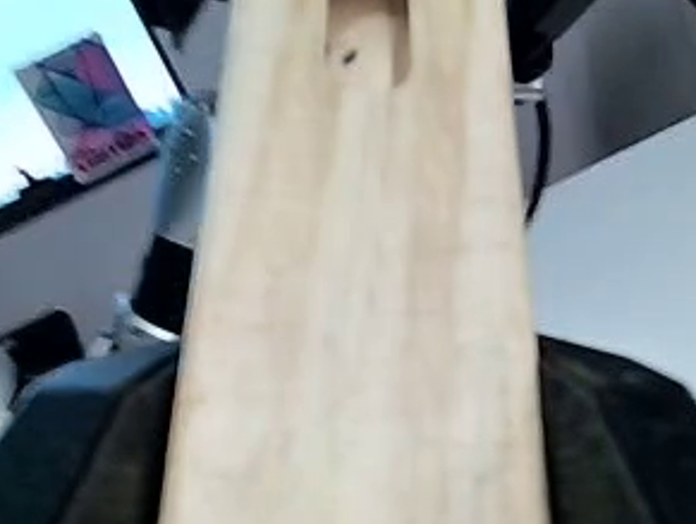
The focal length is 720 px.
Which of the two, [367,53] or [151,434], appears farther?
[367,53]

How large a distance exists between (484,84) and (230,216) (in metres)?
0.035

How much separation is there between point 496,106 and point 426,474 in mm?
46

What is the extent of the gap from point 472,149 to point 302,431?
3.9 centimetres

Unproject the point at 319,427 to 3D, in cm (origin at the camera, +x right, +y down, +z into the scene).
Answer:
(-0.3, 1.7, 7.3)

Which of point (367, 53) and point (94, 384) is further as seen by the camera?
point (367, 53)

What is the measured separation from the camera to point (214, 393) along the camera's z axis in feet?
0.239

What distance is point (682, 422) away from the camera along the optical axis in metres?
0.062

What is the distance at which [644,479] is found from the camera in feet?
0.187

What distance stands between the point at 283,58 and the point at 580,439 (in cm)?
5.7

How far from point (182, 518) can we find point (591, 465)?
3.8cm

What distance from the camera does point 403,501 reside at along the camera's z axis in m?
0.069

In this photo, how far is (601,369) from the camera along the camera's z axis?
0.231ft

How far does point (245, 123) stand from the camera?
8.9 cm

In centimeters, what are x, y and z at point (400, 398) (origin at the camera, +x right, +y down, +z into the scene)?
(0.5, 1.4, 7.4)

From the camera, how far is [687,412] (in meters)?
0.063

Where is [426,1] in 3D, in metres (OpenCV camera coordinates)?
(0.010, -0.033, 0.097)

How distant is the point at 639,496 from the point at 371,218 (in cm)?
4.2

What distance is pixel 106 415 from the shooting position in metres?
0.065

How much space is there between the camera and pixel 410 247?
0.083 m
